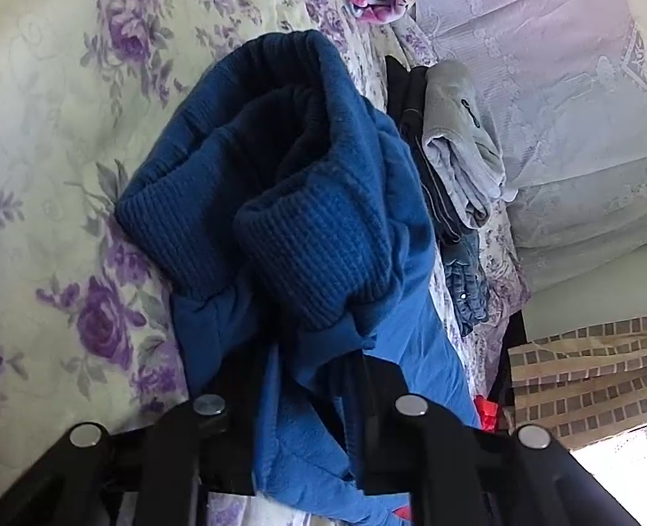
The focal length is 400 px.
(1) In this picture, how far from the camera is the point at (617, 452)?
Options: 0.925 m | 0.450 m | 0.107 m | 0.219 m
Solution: 0.925 m
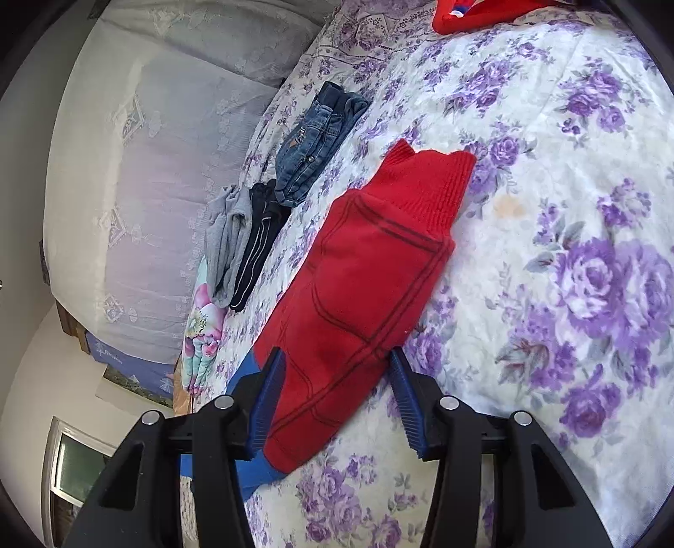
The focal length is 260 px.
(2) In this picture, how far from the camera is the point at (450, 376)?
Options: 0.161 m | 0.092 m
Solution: 0.092 m
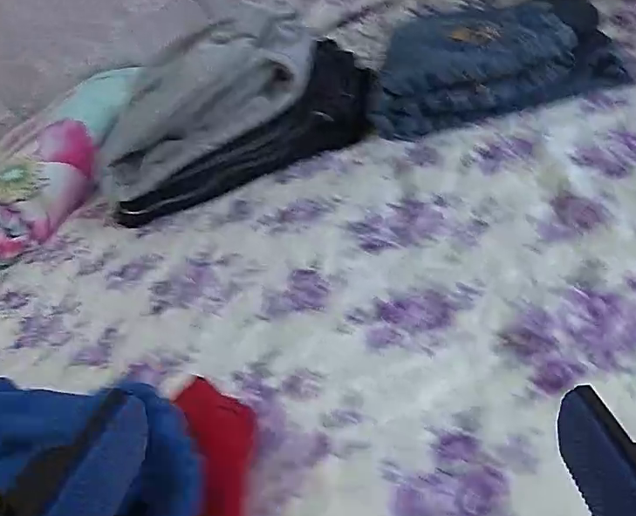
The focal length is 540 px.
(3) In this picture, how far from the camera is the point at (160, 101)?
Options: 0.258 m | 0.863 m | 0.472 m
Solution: 0.472 m
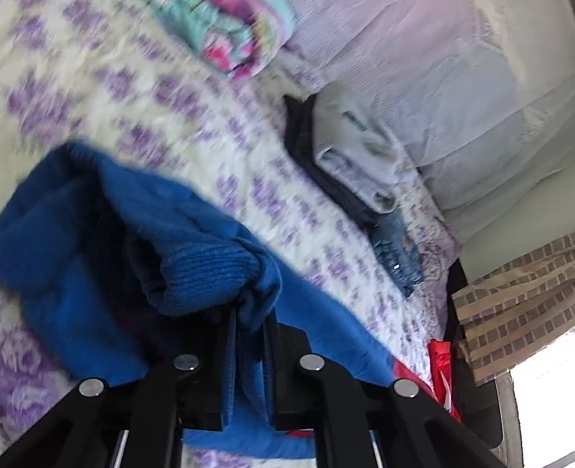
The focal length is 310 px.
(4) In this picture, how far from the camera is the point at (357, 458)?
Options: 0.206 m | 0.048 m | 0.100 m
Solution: 0.048 m
